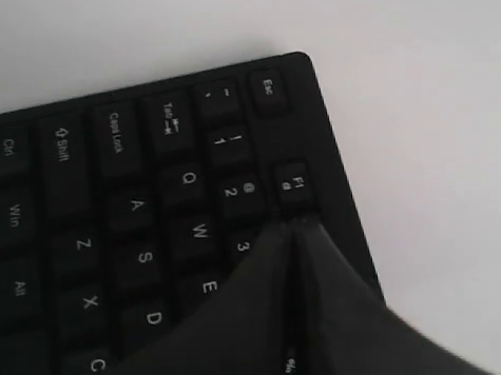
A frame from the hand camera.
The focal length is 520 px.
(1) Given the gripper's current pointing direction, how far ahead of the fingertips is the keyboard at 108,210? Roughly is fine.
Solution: Approx. 6 cm.
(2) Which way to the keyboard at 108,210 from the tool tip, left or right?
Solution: Left, no doubt.
